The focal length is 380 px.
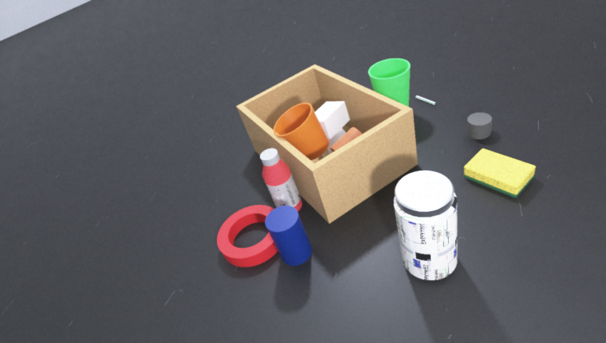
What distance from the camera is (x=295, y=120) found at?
709mm

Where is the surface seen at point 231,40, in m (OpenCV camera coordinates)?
(-0.279, -0.509, 1.478)

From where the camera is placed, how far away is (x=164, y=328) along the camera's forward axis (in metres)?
0.572

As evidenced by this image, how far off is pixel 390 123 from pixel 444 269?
0.774ft

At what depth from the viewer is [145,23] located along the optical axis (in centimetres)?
205.7

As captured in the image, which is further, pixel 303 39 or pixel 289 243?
pixel 303 39

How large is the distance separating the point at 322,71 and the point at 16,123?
4.113 feet

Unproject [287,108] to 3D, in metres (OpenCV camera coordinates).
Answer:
(-0.034, -0.138, 0.842)

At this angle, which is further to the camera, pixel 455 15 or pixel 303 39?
pixel 303 39

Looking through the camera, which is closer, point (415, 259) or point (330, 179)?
point (415, 259)

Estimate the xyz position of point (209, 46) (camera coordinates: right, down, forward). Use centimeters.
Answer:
(-36.7, -48.8, 149.0)

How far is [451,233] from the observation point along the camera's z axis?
0.463 metres

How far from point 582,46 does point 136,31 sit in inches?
75.85

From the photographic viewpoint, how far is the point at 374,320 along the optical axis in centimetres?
49.7

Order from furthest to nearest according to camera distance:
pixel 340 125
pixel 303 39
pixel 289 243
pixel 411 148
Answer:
pixel 303 39 → pixel 340 125 → pixel 411 148 → pixel 289 243

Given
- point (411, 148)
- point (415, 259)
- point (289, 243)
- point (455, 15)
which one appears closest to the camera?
point (415, 259)

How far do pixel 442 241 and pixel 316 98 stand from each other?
0.499 meters

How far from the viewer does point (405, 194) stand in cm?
45.3

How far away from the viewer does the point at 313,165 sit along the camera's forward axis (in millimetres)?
577

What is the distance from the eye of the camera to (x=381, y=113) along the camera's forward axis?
2.254 ft

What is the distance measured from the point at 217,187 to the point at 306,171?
28.0 cm

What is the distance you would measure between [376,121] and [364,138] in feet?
0.440

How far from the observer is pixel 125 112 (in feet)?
4.004
